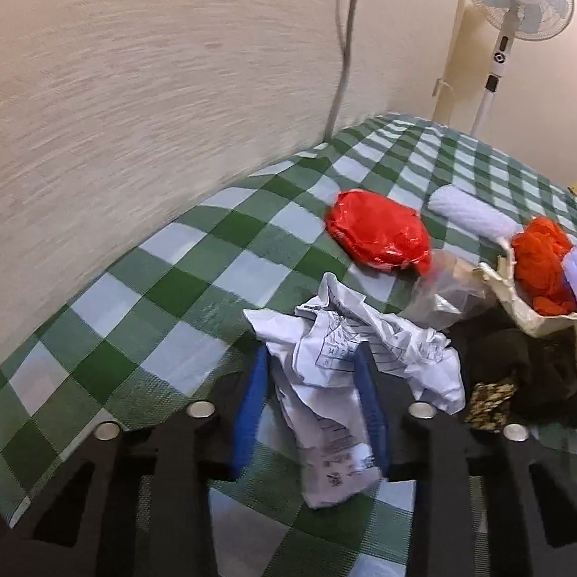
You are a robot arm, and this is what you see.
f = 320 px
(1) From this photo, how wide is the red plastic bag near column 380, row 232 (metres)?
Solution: My estimate is 0.074 metres.
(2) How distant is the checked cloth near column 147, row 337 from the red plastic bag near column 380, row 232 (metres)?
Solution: Just about 0.151 metres.
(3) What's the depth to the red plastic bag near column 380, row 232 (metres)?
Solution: Approximately 0.204 metres.
